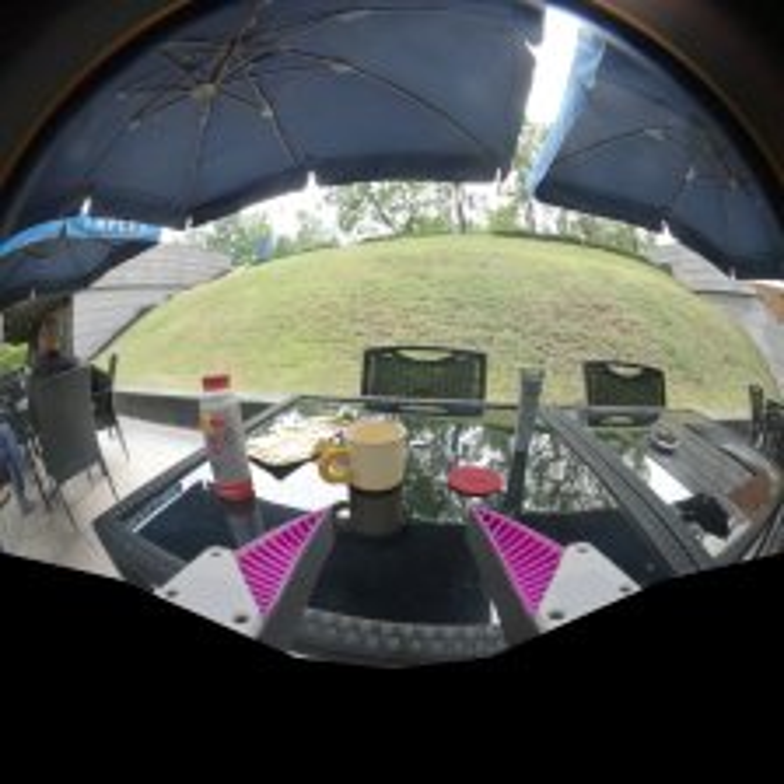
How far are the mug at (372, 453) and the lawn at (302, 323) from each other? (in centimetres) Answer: The distance from the mug at (372, 453) to the lawn at (302, 323) is 376.5 cm.
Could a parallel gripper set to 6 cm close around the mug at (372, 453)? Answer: no
